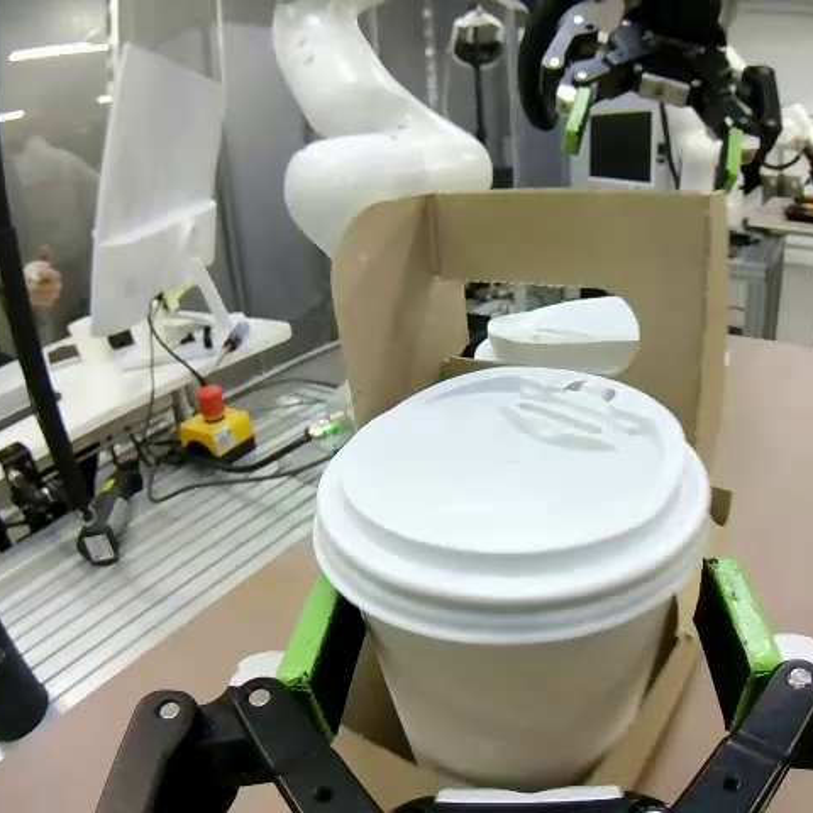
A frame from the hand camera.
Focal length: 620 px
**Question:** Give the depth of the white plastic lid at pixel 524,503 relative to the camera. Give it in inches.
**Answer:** 3.8

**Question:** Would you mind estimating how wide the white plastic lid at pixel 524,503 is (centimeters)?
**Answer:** 6.8

